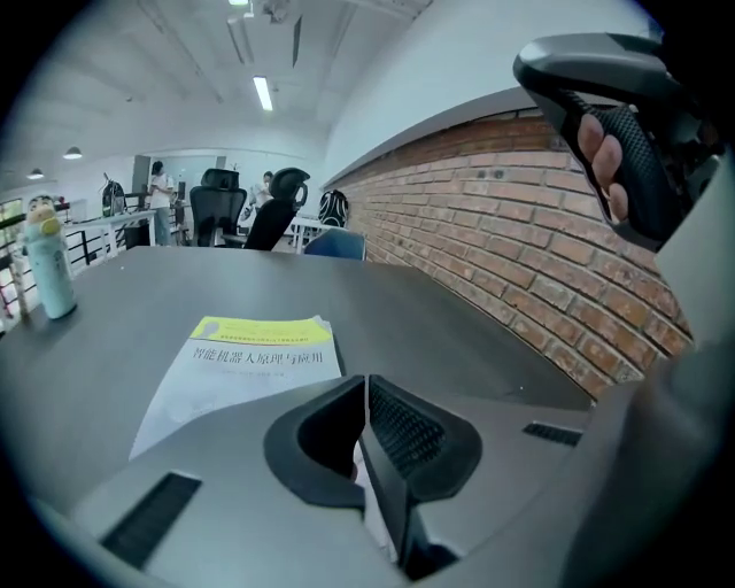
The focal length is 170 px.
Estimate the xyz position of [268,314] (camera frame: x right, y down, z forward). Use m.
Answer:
(-0.170, 0.039, 0.278)

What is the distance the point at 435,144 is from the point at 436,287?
2.482 feet

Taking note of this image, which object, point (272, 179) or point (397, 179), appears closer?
point (272, 179)

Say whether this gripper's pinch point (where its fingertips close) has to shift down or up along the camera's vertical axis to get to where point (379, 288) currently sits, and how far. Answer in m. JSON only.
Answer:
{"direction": "up", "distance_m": 0.061}

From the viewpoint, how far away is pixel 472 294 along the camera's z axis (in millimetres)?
569

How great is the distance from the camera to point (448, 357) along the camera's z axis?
0.28m

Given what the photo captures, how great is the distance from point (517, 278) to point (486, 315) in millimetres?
151

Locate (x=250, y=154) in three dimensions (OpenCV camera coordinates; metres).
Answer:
(-2.850, -3.391, 3.172)

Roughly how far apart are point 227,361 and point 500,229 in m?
0.73

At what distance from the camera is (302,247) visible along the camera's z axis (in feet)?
5.82

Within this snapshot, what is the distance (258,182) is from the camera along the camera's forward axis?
11.696 ft

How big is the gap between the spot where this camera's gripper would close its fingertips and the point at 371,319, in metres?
0.23

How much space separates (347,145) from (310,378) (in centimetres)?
247.6

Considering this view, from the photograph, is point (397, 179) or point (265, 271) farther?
point (397, 179)

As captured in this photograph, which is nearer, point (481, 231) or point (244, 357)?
point (244, 357)

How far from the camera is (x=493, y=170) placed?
0.47 metres

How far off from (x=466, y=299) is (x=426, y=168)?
2.327 feet

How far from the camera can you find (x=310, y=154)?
11.967 ft

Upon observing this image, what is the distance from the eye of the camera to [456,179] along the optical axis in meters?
0.62

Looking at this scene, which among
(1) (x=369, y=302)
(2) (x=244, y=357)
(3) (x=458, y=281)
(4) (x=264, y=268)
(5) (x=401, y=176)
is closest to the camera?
(2) (x=244, y=357)

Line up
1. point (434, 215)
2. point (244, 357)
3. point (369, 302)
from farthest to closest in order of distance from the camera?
point (434, 215) > point (369, 302) > point (244, 357)

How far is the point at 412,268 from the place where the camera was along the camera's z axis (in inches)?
33.23

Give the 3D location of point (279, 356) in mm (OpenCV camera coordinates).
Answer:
(-109, 82, 200)

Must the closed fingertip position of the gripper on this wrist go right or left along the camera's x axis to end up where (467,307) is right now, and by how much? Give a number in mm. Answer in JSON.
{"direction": "right", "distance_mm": 326}

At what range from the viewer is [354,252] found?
3.630ft

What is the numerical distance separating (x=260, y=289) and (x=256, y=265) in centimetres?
16.3

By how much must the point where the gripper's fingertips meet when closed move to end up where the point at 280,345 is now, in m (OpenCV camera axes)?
(-0.124, 0.019, 0.107)
